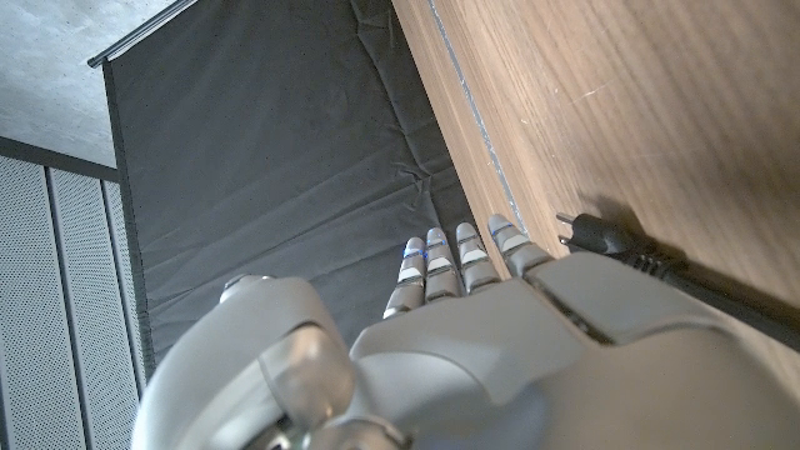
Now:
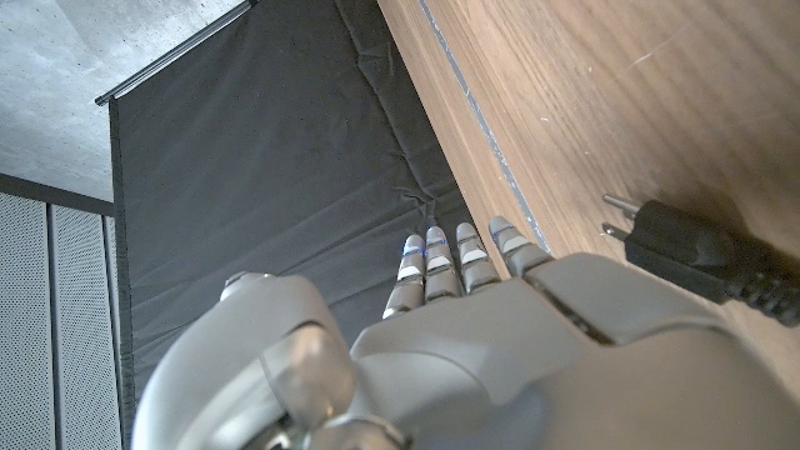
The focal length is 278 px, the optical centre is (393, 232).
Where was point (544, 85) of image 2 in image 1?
[524, 93]
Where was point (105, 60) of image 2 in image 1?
[95, 18]
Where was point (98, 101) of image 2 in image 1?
[90, 63]
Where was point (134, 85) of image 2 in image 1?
[128, 46]
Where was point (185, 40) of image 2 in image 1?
[178, 0]
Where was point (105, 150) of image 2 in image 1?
[100, 113]
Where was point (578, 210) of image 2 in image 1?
[547, 201]
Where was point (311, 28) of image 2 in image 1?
out of view
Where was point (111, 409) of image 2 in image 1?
[126, 362]
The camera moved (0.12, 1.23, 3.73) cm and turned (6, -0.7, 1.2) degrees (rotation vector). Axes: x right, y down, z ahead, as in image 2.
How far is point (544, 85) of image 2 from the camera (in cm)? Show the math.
Match in image 1: (524, 93)
Lens distortion: small, but non-square pixels can throw off triangulation
Depth: about 18.4 cm
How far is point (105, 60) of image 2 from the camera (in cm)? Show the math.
Match in image 1: (95, 18)
Lens distortion: small, but non-square pixels can throw off triangulation
Depth: about 87.4 cm
